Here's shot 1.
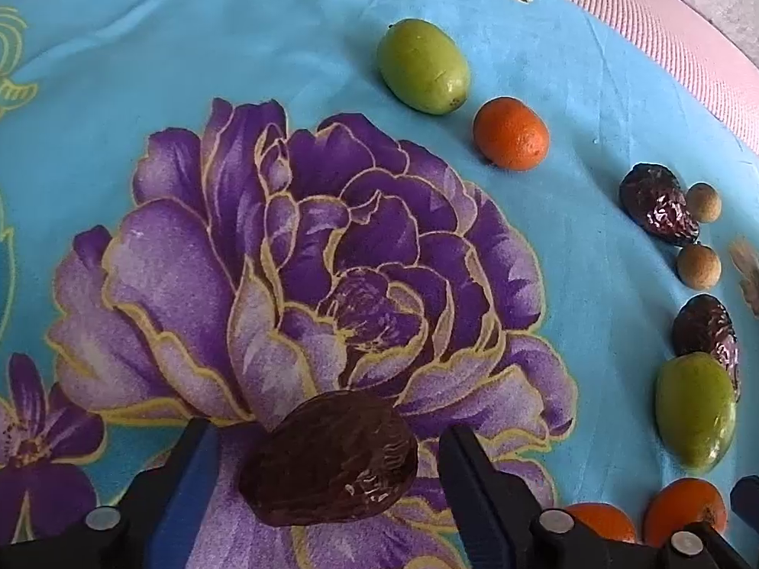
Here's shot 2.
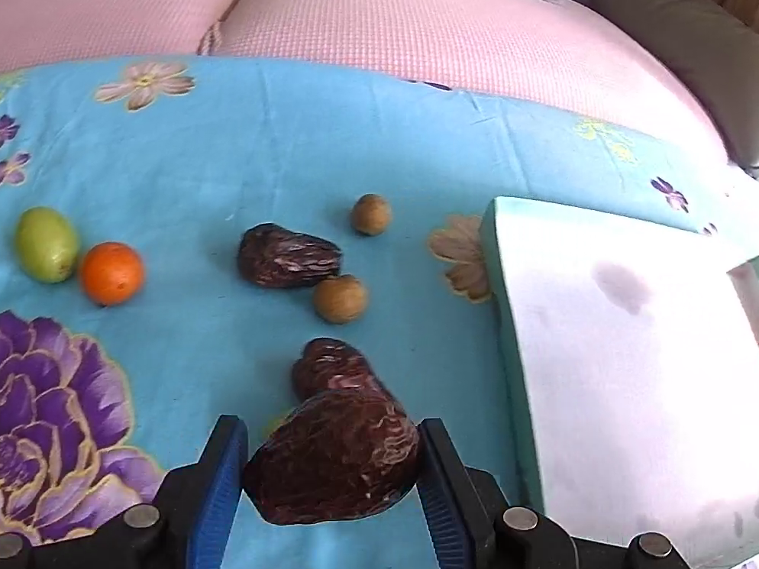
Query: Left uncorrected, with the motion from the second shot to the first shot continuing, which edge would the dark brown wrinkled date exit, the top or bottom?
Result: bottom
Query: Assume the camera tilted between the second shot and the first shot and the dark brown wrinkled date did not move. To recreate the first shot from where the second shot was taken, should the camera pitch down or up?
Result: up
